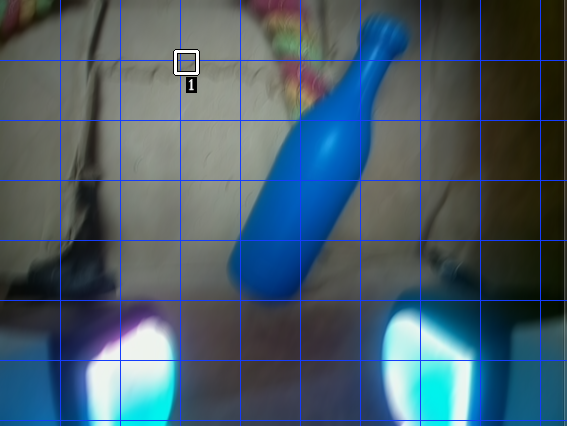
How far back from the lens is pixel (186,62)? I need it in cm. That's 12.1 cm.
